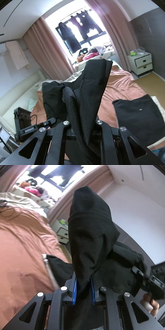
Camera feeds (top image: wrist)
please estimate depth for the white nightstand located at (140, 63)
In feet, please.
3.8 feet
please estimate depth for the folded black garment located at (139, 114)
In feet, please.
1.0 feet
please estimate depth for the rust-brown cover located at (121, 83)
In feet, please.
2.5 feet
